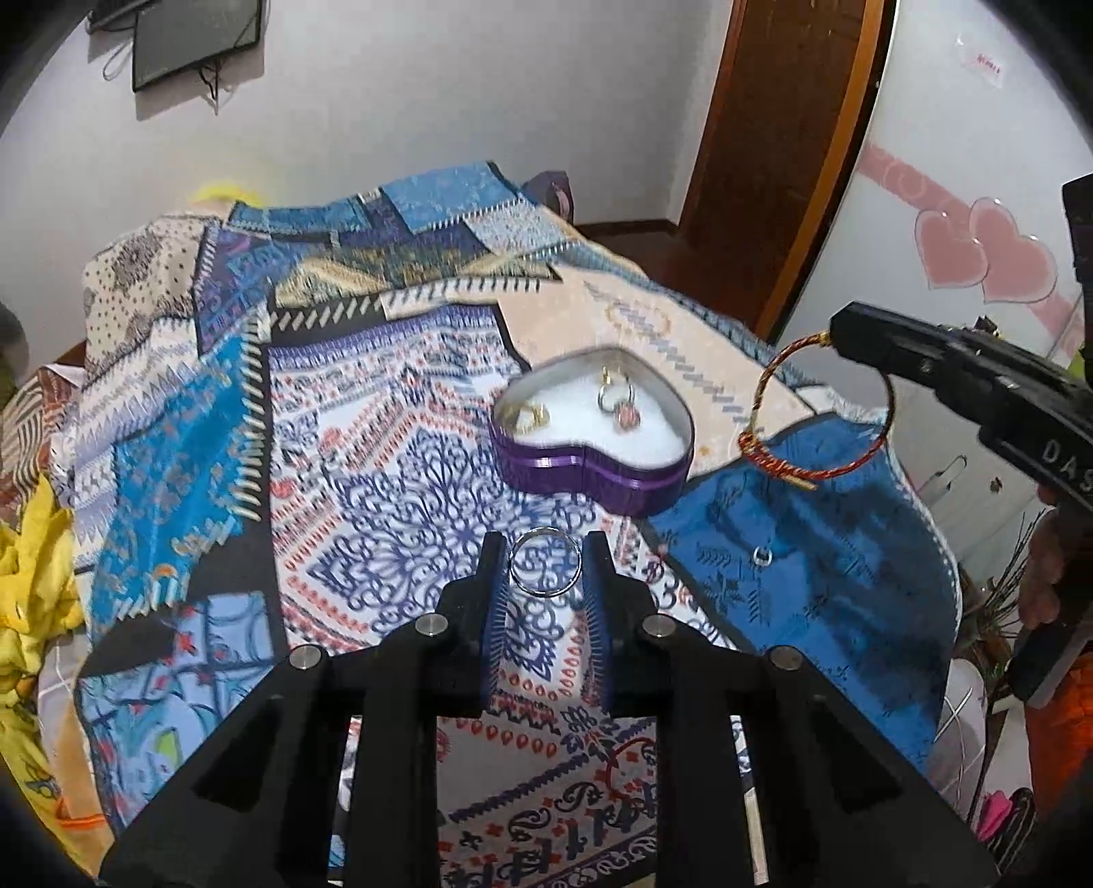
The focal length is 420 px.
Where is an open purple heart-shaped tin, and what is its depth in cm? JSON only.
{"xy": [547, 472], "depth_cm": 19.5}
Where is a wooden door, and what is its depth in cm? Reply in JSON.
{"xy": [786, 151], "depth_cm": 123.9}
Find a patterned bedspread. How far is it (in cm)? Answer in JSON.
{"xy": [383, 492], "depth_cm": 19.3}
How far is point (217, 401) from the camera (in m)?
0.190
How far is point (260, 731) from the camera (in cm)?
4.5
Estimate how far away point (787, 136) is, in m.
1.197
